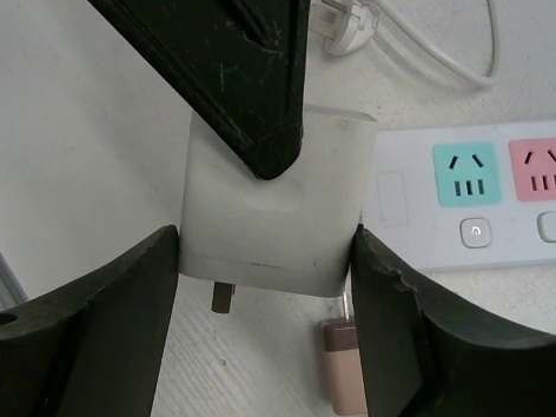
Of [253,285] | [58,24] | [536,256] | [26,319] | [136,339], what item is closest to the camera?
[26,319]

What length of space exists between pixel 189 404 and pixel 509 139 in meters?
0.23

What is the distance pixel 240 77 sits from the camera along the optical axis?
113mm

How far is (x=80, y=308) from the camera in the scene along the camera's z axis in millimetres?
85

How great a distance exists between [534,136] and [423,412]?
0.723 feet

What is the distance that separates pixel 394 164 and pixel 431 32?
106mm

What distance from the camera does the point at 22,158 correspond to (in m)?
0.28

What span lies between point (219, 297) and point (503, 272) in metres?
0.19

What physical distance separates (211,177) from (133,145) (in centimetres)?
15.9

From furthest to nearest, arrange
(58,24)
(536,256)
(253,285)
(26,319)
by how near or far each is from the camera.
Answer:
1. (58,24)
2. (536,256)
3. (253,285)
4. (26,319)

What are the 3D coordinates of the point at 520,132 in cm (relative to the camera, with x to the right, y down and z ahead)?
(13.1, -4.1, 24.6)

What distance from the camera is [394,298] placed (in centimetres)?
9.2

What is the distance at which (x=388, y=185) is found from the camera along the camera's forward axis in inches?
9.52

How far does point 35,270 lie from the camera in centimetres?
26.6

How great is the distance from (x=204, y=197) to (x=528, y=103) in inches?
9.31

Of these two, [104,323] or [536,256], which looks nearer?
[104,323]

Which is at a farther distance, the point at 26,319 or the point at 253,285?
the point at 253,285

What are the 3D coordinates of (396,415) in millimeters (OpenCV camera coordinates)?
(23, 39, 89)

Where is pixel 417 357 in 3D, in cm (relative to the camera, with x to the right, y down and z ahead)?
(2.2, 2.4, 7.4)

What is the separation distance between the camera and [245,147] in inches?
4.76

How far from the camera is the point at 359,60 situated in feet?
0.94

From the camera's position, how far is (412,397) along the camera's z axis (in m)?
0.08

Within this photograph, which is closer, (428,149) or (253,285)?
(253,285)
